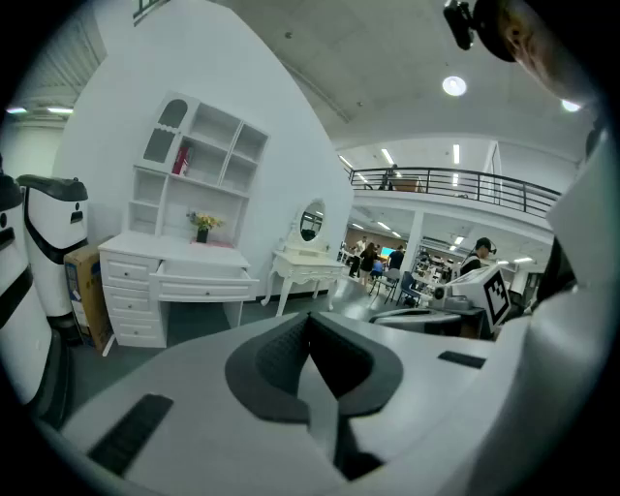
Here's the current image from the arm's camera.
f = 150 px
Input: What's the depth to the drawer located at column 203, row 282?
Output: 66.2 cm
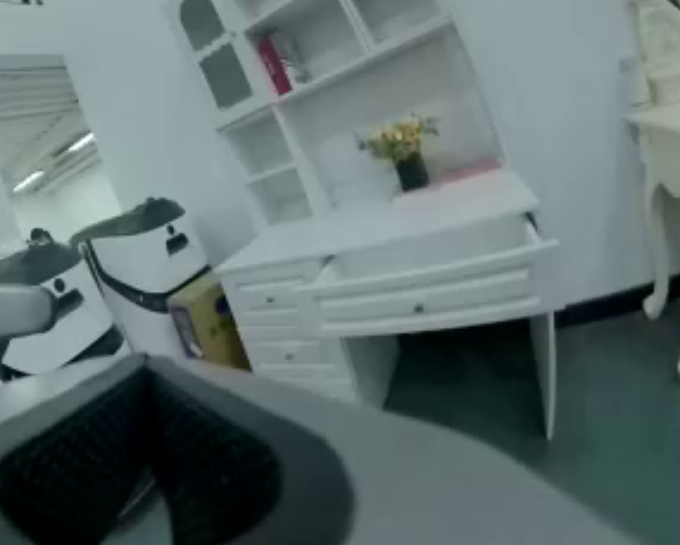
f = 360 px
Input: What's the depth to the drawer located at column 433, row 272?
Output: 84.6 cm
